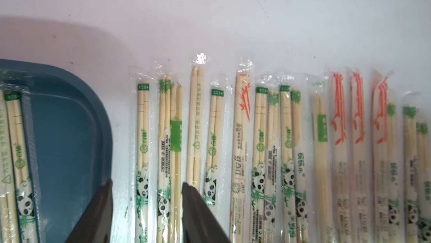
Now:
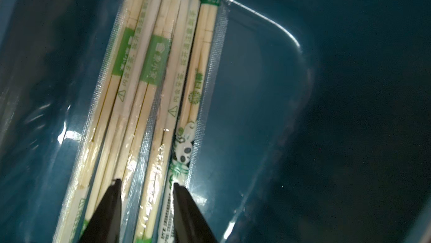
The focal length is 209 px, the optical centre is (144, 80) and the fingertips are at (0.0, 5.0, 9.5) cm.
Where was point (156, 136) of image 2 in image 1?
[0, 203]
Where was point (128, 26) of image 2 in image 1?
out of view
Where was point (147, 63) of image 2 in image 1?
out of view
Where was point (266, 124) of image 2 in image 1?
[82, 160]
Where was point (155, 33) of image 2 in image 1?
out of view
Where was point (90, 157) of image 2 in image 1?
out of view
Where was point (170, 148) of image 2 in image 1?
[15, 207]
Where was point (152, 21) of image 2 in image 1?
out of view
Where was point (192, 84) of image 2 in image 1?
[15, 155]
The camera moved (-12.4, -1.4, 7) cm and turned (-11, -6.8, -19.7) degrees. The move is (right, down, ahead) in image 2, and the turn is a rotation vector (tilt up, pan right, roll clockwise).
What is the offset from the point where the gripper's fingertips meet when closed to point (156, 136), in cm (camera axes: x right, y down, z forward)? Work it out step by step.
Match in image 1: (0, 203)
Lens distortion: small
Without the rotation = (0, 203) rotated by (11, 6.8, 19.7) degrees = (20, 105)
Disparity in x = 20 - 156 = -136 px
Pixels from centre = 20 - 144 = -124 px
Depth = (focal length × move right - pixels from centre × move ahead) / disparity = (209 × (-12.4) - (-124) × 7) / (-136) = (-2591.6 - (-868)) / (-136) = -1723.6 / (-136) = 12.7 cm
Right of the camera ≈ 0.7 cm
Down from the camera ≈ 3.2 cm
Offset = (right, down, depth) - fingertips = (0.7, 3.2, 12.7) - (0.0, 5.0, 9.5) = (0.7, -1.8, 3.2) cm
Would the fingertips close on that exact spot? no
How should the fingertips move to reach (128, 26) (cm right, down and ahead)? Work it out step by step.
Match in image 1: out of view, so can't triangulate
Depth by eye ≈ 11.9 cm
Right of the camera ≈ -0.9 cm
Down from the camera ≈ -2.9 cm
Offset = (right, down, depth) - fingertips = (-0.9, -2.9, 11.9) - (0.0, 5.0, 9.5) = (-0.9, -7.9, 2.4) cm
Would the fingertips close on that exact spot? no
